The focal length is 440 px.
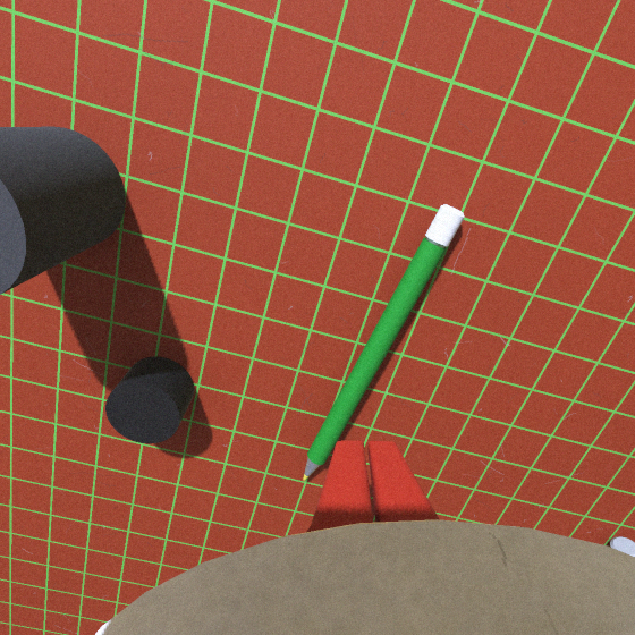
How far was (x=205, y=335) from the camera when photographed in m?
0.154

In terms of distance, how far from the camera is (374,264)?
0.142 meters

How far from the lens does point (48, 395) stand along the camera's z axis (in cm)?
16.5

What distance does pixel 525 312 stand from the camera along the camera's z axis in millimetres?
148

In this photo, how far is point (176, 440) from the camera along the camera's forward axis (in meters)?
0.173

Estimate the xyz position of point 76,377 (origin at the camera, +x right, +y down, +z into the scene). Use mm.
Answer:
(-89, 22, 162)

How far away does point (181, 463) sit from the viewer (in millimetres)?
177

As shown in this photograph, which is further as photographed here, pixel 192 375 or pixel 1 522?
pixel 1 522

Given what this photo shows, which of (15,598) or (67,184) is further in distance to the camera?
(15,598)

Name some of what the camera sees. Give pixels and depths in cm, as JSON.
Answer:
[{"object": "cap", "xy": [150, 400], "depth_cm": 14.4}, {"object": "pen", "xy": [384, 332], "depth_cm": 14.4}, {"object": "cylinder", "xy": [52, 200], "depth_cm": 9.9}]

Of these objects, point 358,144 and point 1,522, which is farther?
point 1,522

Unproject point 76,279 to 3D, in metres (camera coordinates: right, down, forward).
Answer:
(-0.080, -0.013, 0.146)

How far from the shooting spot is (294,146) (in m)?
0.128

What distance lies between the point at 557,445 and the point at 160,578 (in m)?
0.186

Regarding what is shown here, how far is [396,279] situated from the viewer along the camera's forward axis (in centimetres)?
14.4

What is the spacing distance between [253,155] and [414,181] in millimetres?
49

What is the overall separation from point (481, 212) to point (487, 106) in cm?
3.0

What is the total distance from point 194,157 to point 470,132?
0.081 meters
